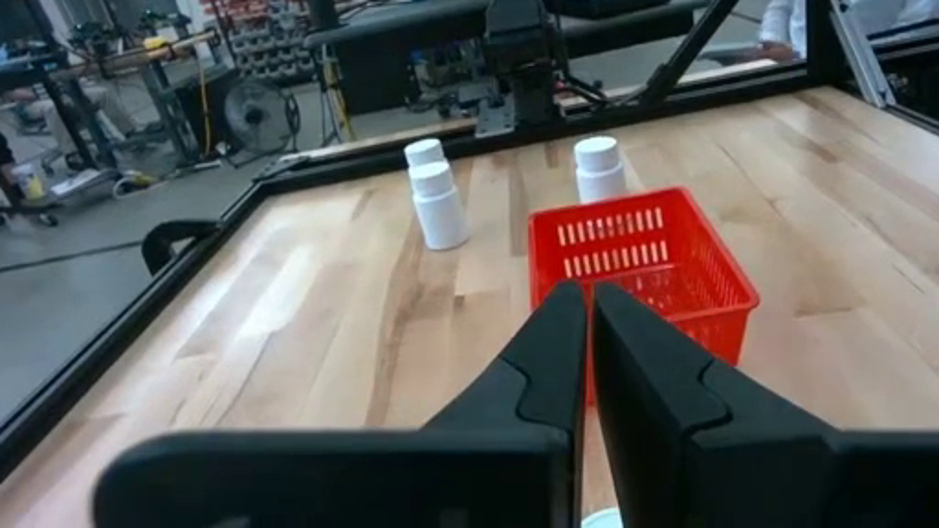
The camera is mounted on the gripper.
**Question:** fingertips past the red basket seen at 640,242 after moving the gripper 10 cm forward? Write 1 for yes and 0 for no.
**Answer:** 0

**Question:** Give the sideways direction in the photo in which the bottle cap seen at 595,151 must be moved to align with the gripper.
**Answer:** Left

**Question:** Name the horizontal side of the red basket seen at 640,242, as seen in the picture, where the gripper is.
**Answer:** Left

**Question:** The red basket seen at 640,242 doesn't move. Which direction in the frame, up or down, does the bottle cap seen at 595,151 have to travel to reach it?
**Answer:** Down

